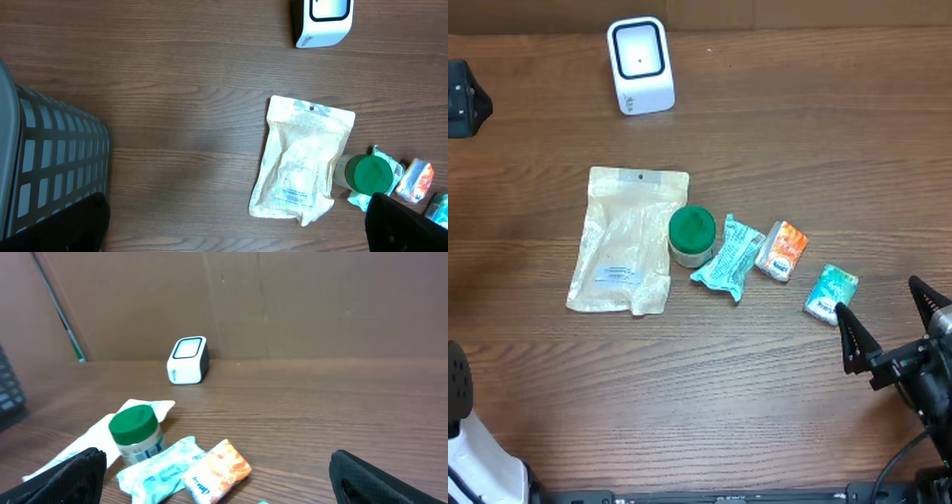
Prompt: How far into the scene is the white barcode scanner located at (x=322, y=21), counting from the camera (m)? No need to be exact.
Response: 0.39 metres

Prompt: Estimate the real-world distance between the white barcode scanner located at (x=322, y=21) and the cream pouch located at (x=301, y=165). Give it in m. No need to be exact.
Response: 0.25 metres

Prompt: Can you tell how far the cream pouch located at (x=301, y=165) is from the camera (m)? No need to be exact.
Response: 0.41 metres

